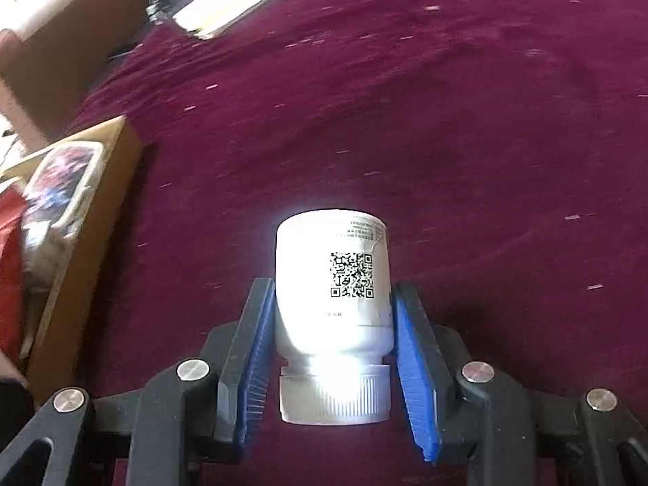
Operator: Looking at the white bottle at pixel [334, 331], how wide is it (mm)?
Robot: about 29 millimeters
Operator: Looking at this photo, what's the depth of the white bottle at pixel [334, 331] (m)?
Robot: about 0.096 meters
